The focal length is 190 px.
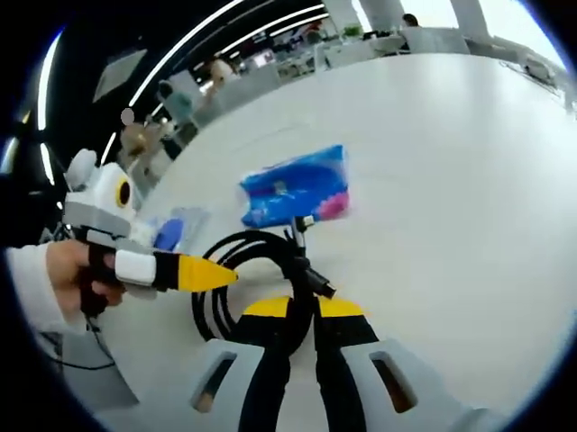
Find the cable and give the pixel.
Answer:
(249, 251)

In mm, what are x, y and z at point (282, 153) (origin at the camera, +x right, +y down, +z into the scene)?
(-27, -94, 304)

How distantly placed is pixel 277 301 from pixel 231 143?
48.0 cm

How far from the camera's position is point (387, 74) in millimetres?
408

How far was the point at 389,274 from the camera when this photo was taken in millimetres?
125

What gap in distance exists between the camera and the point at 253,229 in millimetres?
217

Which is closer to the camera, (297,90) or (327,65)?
(297,90)

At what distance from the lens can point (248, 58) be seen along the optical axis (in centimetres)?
246.8

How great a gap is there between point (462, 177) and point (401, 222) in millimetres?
90

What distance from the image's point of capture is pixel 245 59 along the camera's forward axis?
2.483 meters

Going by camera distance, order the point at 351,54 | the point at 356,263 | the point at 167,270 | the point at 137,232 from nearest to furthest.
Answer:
the point at 167,270, the point at 356,263, the point at 137,232, the point at 351,54

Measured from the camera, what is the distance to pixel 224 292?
0.150m

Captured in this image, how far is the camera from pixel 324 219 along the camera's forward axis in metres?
0.183

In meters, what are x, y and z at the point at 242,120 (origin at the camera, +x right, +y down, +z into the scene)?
(-0.201, -0.326, 0.612)

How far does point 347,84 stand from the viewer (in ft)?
1.446

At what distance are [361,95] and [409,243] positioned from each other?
14.03 inches

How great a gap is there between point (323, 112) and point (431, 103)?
0.219m

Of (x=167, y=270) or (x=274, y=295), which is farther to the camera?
(x=274, y=295)
